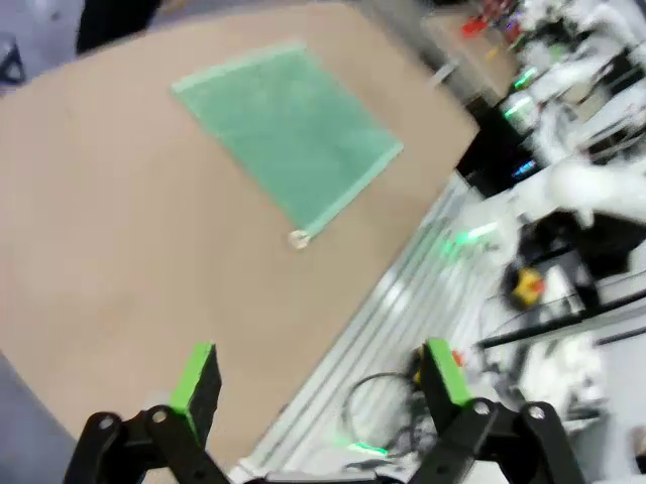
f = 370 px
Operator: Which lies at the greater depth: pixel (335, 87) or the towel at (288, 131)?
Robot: pixel (335, 87)
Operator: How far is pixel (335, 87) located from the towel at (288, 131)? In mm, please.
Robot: approximately 201mm
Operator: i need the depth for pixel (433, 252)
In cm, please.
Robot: approximately 89.2cm
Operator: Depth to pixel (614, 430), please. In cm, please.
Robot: approximately 72.3cm
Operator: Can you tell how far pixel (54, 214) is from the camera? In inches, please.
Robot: approximately 14.3in
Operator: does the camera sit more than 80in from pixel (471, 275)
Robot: no
